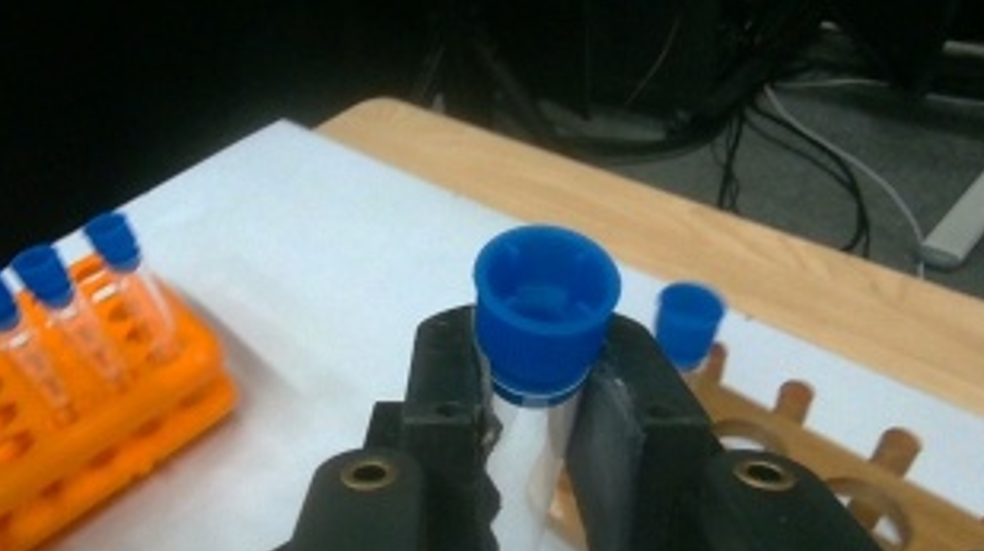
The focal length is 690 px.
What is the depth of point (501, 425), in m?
0.082
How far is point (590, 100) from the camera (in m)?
1.581
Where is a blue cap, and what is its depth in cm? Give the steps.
Location: (546, 275)
Edge pixels: (547, 227), (547, 396)
Size in pixels = 396 − 227 = 169 px
Real size ≈ 1.8 cm
Depth = focal length × real size / size in pixels = 690 × 1.8 / 169 = 7.3 cm
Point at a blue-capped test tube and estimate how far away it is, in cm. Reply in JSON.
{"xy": [39, 265], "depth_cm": 24.4}
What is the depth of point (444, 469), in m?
0.074
